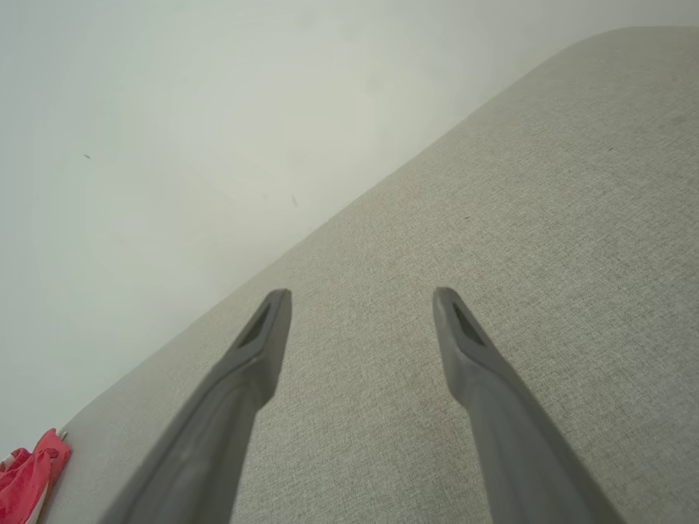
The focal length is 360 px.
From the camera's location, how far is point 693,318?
13.3cm

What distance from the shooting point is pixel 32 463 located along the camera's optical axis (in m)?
0.411

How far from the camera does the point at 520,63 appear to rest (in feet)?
1.560

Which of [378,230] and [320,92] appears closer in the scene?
[378,230]

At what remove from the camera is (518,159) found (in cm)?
26.7

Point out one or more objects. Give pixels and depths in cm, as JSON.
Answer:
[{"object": "garment", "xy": [19, 481], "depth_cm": 39.4}]

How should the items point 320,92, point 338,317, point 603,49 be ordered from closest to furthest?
point 338,317, point 603,49, point 320,92

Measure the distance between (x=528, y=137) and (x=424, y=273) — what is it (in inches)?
5.76

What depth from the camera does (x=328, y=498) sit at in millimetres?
190

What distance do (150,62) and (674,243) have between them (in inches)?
21.82

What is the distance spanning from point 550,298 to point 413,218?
143mm

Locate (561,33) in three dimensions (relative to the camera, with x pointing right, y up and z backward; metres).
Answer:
(0.288, 0.311, -0.455)

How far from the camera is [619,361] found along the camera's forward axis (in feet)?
0.465

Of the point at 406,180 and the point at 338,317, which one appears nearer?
the point at 338,317

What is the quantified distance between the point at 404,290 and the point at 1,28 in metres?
0.571

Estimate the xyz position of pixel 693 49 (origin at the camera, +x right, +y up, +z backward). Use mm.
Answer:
(255, 158, -236)

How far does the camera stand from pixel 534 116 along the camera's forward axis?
0.295 meters

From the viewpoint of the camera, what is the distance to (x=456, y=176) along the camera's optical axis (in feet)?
1.000
